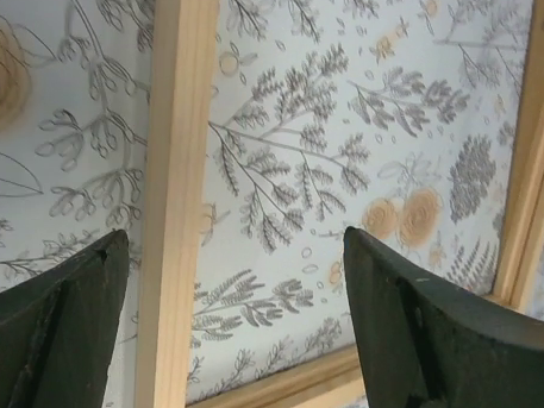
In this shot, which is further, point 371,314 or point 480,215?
point 480,215

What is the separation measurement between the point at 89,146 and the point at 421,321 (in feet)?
0.42

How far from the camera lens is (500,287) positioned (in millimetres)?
408

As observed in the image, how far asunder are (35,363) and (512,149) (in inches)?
14.35

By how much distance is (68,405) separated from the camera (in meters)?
0.10

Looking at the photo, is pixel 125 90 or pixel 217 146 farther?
pixel 217 146

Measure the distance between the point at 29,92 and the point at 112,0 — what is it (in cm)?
4.2

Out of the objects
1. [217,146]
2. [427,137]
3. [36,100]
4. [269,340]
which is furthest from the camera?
[427,137]

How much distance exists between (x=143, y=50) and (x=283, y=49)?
0.07 metres

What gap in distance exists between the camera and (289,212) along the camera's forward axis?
236 mm

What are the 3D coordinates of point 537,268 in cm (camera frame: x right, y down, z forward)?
(25.0, 6.0, 45.8)

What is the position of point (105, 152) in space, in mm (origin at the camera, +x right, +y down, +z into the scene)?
(-62, -19, 169)

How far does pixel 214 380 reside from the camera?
0.24m

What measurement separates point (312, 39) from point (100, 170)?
0.11 metres

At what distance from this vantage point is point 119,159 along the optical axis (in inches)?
6.82

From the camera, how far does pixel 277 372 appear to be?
0.876ft

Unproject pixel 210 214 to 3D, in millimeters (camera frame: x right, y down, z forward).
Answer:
(-28, 5, 207)

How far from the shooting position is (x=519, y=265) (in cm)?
41.1

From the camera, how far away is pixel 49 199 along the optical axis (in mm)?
162

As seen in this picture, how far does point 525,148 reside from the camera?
1.211 feet

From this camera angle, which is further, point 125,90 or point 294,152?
point 294,152

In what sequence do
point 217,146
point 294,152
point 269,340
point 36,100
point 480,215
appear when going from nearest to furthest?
point 36,100, point 217,146, point 294,152, point 269,340, point 480,215

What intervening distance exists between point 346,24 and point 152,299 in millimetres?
155
